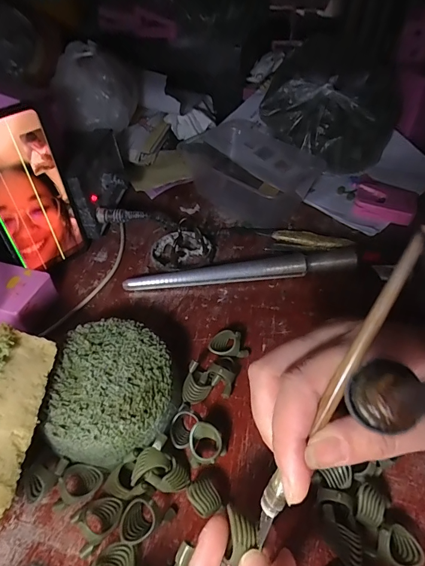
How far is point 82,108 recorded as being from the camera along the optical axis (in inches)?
16.51

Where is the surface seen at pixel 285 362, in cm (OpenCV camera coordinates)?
(3.5, 3.8, 17.8)

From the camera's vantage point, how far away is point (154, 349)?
0.287m

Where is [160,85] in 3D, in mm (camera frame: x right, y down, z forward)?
(-71, -270, 506)

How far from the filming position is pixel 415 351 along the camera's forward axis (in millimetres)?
254

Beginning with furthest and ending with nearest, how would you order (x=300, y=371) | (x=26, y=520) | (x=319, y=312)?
(x=319, y=312) > (x=26, y=520) > (x=300, y=371)

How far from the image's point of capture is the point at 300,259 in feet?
1.274

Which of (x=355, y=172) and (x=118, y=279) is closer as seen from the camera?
(x=118, y=279)

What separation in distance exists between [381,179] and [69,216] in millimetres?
418

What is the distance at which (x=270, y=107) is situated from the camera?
510 millimetres

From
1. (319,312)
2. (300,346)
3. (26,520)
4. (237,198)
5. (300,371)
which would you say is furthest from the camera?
(237,198)

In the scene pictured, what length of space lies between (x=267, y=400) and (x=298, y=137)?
1.366ft

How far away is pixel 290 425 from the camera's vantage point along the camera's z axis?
0.154 metres

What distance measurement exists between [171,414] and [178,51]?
1.636 ft

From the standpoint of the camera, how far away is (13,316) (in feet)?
1.069

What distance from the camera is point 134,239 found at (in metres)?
0.438

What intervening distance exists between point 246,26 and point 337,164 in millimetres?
218

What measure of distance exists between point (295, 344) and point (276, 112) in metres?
0.423

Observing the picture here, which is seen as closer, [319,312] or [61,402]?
[61,402]

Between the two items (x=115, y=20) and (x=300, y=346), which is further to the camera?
(x=115, y=20)

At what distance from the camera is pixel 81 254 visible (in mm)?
419

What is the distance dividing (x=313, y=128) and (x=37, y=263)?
37.6 cm

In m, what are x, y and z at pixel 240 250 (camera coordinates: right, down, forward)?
(0.032, -0.037, 0.427)
